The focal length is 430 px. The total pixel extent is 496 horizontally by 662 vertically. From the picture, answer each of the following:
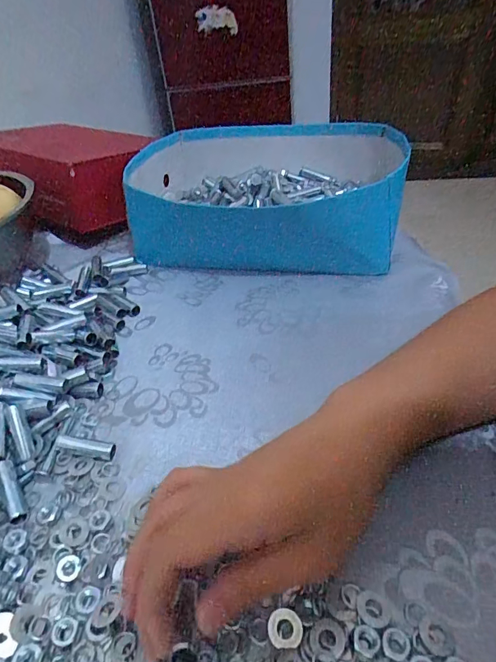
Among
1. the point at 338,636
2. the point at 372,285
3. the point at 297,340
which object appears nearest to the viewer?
the point at 338,636

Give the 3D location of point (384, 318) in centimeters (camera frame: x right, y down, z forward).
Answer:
(12.4, -1.1, 39.8)

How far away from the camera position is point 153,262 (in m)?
0.487

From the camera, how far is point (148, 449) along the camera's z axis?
0.995 ft

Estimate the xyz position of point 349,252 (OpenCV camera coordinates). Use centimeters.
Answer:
(10.2, -7.9, 43.6)

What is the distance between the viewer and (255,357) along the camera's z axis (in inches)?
14.40

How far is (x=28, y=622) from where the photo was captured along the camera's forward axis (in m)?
0.219

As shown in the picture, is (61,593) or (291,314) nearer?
(61,593)

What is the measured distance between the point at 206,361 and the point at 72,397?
0.360ft

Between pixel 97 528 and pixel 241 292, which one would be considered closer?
pixel 97 528

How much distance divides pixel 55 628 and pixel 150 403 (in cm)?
15.1

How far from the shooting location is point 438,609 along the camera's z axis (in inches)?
8.53

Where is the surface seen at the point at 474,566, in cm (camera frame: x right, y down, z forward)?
(11.8, 12.3, 23.1)

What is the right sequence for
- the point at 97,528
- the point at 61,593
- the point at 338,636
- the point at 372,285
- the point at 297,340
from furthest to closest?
the point at 372,285, the point at 297,340, the point at 97,528, the point at 61,593, the point at 338,636

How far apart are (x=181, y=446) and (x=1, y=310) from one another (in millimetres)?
213

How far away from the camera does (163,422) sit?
321mm

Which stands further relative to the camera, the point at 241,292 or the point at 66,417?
the point at 241,292

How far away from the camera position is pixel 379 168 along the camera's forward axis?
0.547m

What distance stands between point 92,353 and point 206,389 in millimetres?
106

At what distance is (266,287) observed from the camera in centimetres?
44.2

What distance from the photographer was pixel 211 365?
0.362 metres

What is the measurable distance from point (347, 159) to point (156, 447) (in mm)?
451

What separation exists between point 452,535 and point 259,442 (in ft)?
0.411
